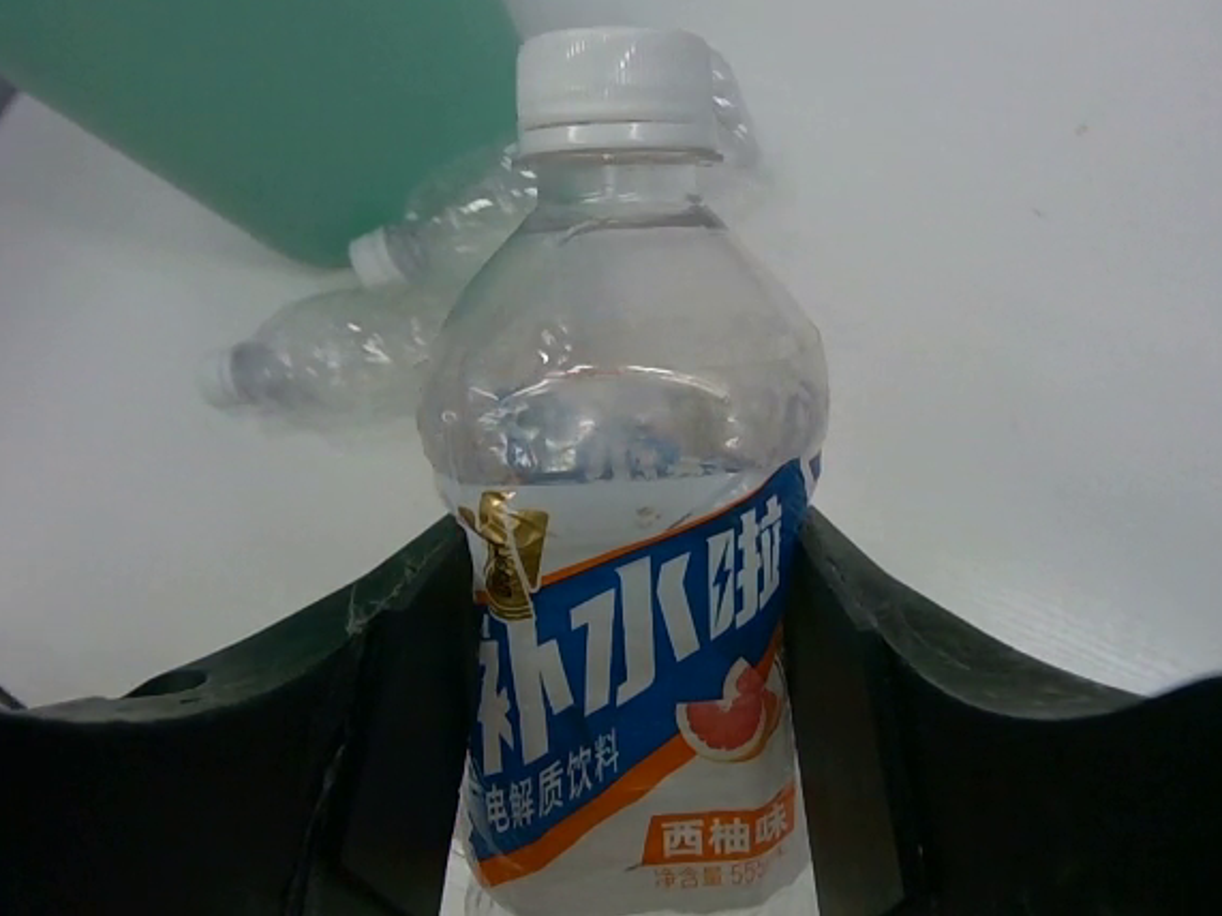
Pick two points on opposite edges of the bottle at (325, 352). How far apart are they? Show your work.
Actual span ≈ 7.2 cm
Opposite edges: (325, 294), (325, 429)
Span in the image = 429 − 294 = 135 px
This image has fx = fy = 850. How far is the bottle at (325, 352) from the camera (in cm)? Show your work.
Depth = focal length × actual span / span in the image = 850 × 7.2 / 135 = 45.3 cm
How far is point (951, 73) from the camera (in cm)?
44.1
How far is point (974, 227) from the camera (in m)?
0.413
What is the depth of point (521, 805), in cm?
10.1
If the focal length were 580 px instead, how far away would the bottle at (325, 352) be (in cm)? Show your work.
Depth = focal length × actual span / span in the image = 580 × 7.2 / 135 = 30.9 cm
